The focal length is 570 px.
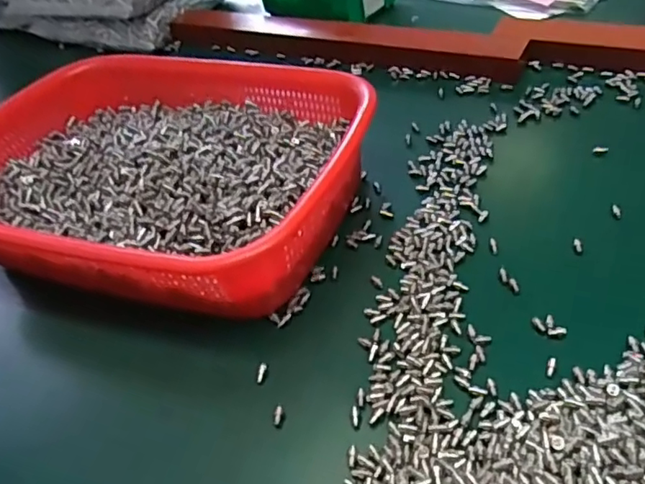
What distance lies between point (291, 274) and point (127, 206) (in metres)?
0.12

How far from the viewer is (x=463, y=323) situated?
32.7cm

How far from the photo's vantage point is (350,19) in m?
0.62

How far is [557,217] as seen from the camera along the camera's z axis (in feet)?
1.24

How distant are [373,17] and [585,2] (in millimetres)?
232

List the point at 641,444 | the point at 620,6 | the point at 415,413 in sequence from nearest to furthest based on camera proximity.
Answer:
the point at 641,444 < the point at 415,413 < the point at 620,6

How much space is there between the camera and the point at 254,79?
0.50 metres

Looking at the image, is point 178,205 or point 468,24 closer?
point 178,205

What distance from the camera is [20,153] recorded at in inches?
19.13

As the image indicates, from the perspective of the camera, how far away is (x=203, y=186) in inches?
15.22

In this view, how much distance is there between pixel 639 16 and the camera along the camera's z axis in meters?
0.58

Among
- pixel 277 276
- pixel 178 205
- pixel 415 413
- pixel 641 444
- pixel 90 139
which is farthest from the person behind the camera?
pixel 90 139

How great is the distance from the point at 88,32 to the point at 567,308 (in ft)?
2.08

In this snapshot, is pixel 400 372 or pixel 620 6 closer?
pixel 400 372

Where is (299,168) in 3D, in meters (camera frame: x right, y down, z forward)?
(-0.014, -0.050, 0.397)

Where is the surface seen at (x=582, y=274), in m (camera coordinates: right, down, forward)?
(0.161, 0.020, 0.336)

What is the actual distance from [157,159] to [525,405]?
285 millimetres

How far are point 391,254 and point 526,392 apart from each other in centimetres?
12.8

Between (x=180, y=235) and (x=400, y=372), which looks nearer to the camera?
(x=400, y=372)

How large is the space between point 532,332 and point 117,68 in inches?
16.26

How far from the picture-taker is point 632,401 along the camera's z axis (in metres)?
0.26

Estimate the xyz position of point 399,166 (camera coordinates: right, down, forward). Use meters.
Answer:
(0.062, -0.060, 0.450)

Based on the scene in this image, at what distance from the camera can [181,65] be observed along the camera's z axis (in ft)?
1.75
